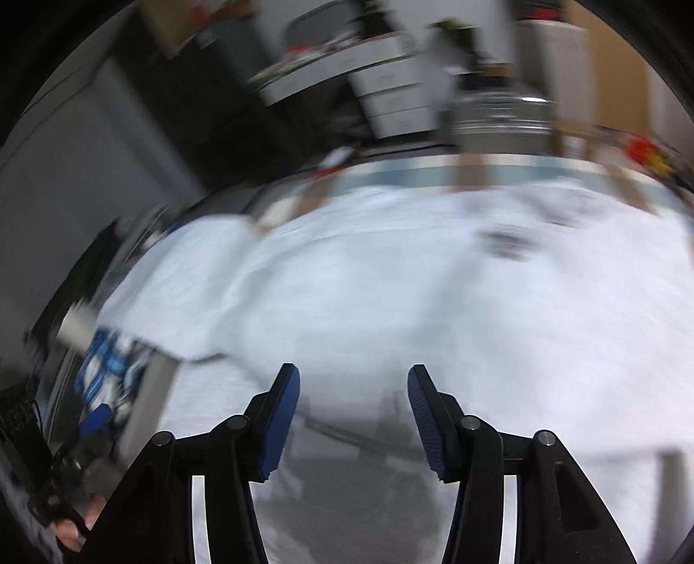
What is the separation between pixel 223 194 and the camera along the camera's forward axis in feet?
7.65

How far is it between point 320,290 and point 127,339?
0.27 meters

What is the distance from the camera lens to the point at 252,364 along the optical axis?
22.7 centimetres

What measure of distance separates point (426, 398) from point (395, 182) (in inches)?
14.74

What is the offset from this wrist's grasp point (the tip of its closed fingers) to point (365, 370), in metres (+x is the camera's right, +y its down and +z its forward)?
(0.006, 0.013, 0.057)

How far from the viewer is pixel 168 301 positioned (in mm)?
269

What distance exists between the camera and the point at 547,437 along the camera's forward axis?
0.202 feet

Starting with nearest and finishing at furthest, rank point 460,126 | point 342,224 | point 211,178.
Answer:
point 342,224 < point 460,126 < point 211,178

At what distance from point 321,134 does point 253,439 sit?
188.8 centimetres

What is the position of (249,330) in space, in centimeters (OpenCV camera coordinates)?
(-10.1, 2.9, 24.0)

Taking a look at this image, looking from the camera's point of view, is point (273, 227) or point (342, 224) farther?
point (273, 227)

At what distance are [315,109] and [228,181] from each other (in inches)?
40.04

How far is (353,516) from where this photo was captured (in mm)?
140

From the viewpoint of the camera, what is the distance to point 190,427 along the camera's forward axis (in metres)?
0.24

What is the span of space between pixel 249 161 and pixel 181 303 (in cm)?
197.7

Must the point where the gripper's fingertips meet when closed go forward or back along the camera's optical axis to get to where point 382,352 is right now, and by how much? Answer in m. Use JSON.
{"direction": "forward", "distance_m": 0.058}

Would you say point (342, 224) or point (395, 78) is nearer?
point (342, 224)

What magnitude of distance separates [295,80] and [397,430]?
5.694 feet

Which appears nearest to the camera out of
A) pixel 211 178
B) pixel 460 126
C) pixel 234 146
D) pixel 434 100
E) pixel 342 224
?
pixel 342 224

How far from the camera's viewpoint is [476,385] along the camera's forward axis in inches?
5.70

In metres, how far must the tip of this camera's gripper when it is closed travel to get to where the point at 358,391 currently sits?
0.06

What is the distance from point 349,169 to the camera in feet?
1.56

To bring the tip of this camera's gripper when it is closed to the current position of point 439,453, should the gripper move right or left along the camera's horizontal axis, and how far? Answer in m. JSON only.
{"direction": "right", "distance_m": 0.025}

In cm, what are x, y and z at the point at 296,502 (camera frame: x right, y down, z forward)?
(-4.6, 15.7, 16.2)

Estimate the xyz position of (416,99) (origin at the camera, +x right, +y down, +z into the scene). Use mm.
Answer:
(331, -1095, 1136)

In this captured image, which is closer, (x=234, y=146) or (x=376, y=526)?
(x=376, y=526)

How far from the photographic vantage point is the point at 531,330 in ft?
0.49
